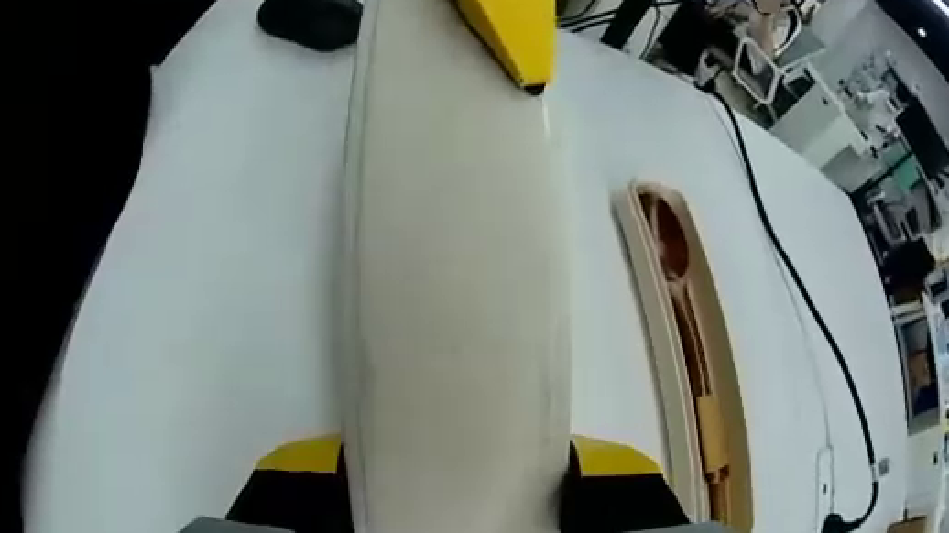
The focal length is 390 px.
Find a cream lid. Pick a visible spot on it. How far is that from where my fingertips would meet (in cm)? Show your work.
Where the fingertips would meet: pixel (481, 427), depth: about 12.8 cm
Cream lid: pixel (447, 317), depth: about 9.2 cm
Forward = object depth - fingertip depth = 9.2 - 12.8 = -3.6 cm
Right of the fingertips: about -1.2 cm
Down from the fingertips: about -4.4 cm
Straight-line distance = sqrt(forward^2 + right^2 + down^2) = sqrt((-3.6)^2 + (-1.2)^2 + (-4.4)^2) = 5.8 cm
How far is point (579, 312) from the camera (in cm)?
19.4
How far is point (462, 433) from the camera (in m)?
0.085
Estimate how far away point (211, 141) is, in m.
0.187
